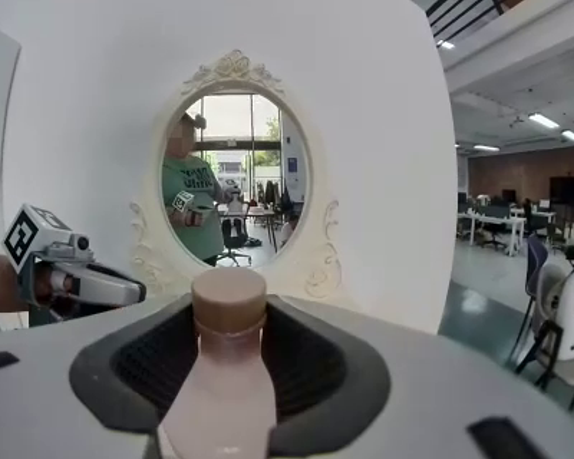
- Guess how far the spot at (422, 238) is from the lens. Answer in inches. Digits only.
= 30.9
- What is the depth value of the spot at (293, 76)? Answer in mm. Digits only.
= 555
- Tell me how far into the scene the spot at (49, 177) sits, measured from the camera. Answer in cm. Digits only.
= 45.0
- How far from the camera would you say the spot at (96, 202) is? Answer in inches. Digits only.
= 20.0
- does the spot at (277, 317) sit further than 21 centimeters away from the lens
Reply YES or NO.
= NO
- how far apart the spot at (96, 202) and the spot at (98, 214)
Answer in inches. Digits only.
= 1.5
